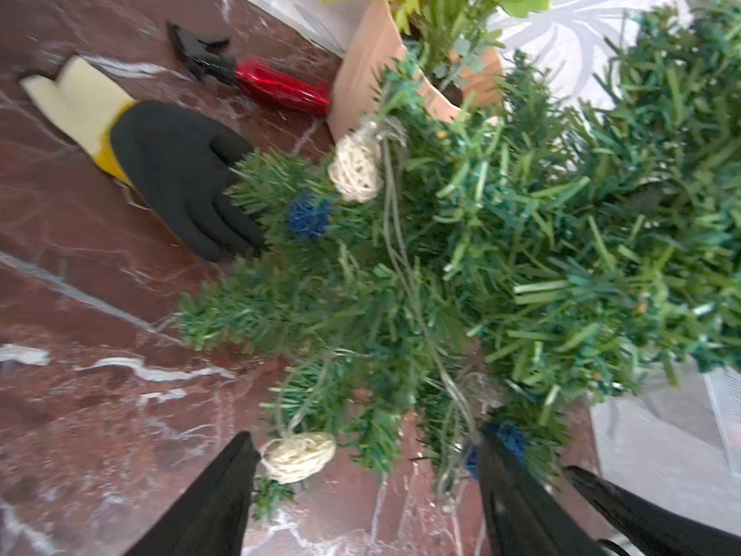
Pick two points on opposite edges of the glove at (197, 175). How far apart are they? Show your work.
Actual size: about 12.3 cm
Endpoints: (155, 212), (241, 137)
Size in the image = sqrt((241 - 155)^2 + (212 - 137)^2) = 114 px
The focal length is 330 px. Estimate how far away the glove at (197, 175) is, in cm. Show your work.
Depth = focal length * actual size / size in the image = 330 * 12.3 / 114 = 35.6 cm
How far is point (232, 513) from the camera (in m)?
0.08
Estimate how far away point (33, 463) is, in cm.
24.4
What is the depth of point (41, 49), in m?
0.32
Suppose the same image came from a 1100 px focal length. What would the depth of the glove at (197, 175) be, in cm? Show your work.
Depth = focal length * actual size / size in the image = 1100 * 12.3 / 114 = 118.7 cm
